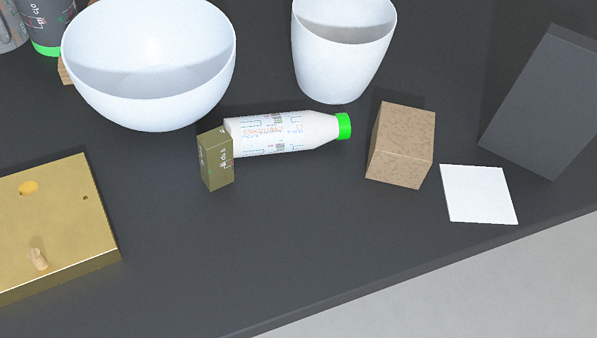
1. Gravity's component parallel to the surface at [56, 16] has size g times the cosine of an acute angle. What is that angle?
0 degrees
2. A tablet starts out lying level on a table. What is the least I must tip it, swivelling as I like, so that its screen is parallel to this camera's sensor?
36 degrees
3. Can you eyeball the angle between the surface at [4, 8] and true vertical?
0 degrees
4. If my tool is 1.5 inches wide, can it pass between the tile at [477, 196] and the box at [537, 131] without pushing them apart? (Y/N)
N
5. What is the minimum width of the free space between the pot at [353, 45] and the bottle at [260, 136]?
1.2 inches
